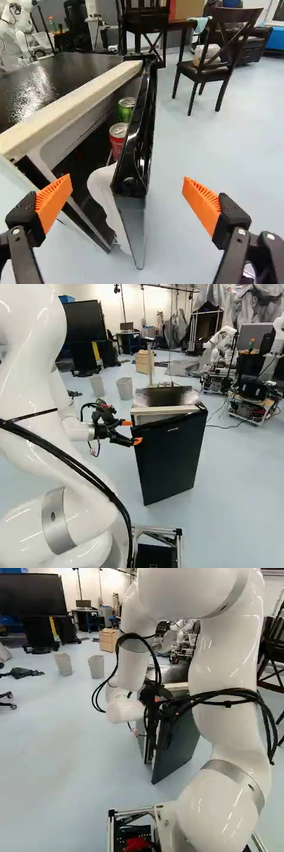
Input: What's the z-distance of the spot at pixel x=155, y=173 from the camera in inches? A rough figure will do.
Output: 43 inches
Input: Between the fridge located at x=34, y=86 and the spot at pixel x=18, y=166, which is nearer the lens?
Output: The spot at pixel x=18, y=166
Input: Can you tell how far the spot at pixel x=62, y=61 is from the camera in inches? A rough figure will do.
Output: 18 inches
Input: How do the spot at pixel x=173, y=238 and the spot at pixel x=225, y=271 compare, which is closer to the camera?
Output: The spot at pixel x=225, y=271
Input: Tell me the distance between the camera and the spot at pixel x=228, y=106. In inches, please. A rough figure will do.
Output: 71 inches
